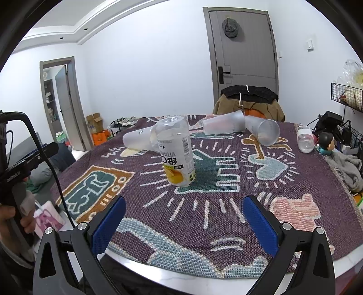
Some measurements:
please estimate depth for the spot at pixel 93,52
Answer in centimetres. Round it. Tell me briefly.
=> 161 centimetres or so.
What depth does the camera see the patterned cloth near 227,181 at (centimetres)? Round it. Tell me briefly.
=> That's 28 centimetres.
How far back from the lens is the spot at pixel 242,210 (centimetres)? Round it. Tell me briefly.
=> It's about 21 centimetres away.
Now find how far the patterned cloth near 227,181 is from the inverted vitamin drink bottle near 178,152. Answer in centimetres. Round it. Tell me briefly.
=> Roughly 12 centimetres in a straight line.
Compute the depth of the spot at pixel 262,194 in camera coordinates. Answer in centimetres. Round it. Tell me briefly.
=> It's about 22 centimetres away.
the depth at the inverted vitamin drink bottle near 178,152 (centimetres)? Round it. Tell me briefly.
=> 25 centimetres or so.
